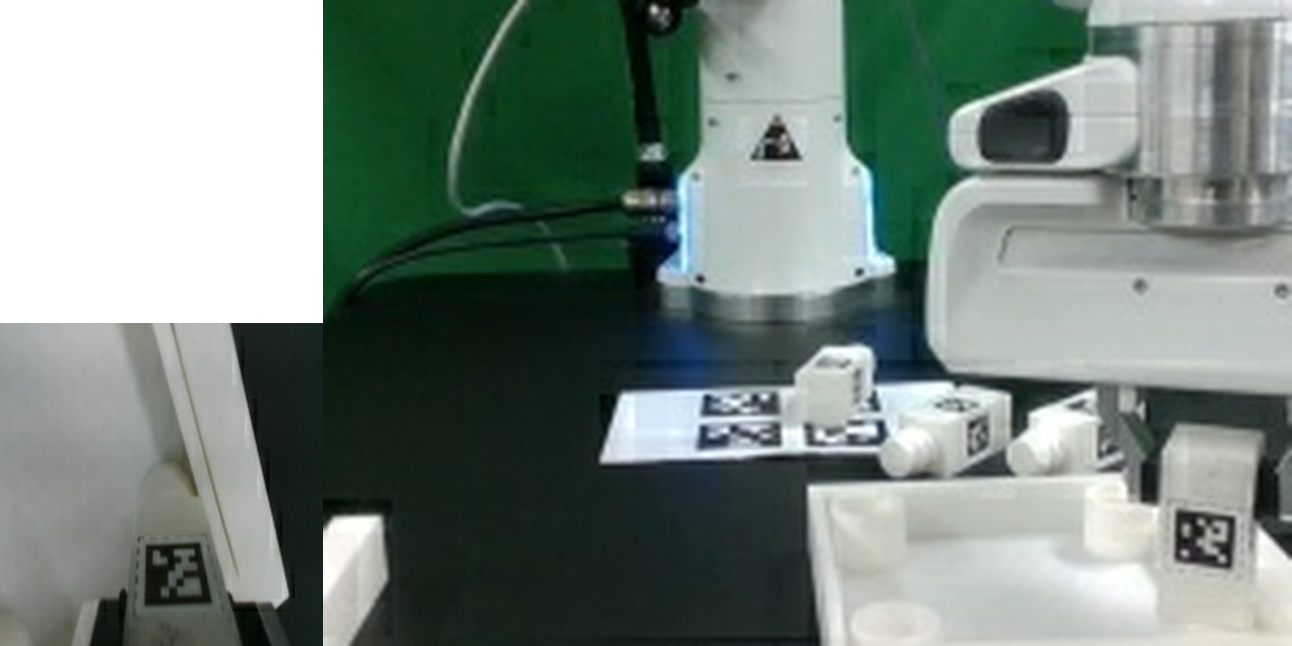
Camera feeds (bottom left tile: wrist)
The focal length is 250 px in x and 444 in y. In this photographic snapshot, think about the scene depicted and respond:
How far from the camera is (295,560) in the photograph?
0.517 ft

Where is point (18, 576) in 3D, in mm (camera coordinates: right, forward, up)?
(-86, 148, -31)

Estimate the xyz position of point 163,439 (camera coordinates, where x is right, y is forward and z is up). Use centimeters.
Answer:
(0.1, 13.6, 1.4)

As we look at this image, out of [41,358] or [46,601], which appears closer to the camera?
[41,358]

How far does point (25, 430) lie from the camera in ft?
0.434

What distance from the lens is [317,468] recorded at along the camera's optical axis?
0.480ft

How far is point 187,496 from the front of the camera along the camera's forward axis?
0.382 feet

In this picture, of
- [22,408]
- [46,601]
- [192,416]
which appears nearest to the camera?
[192,416]

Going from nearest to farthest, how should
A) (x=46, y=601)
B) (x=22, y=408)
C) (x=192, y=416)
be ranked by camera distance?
(x=192, y=416) → (x=22, y=408) → (x=46, y=601)

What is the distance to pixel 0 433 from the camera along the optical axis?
0.132 m

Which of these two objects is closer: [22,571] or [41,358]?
[41,358]

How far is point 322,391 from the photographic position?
0.138 meters

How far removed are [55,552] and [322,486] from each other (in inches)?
6.28

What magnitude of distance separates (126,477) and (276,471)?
3.44 inches

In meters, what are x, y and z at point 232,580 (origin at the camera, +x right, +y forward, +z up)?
(0.036, 0.126, -0.027)

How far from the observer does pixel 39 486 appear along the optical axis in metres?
0.138

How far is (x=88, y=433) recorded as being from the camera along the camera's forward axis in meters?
0.134

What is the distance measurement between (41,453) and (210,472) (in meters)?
0.091

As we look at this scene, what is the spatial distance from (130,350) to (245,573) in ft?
0.282

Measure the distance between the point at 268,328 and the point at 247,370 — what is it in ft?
0.051

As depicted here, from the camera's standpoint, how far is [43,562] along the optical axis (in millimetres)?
147

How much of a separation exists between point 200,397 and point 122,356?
4.4 cm
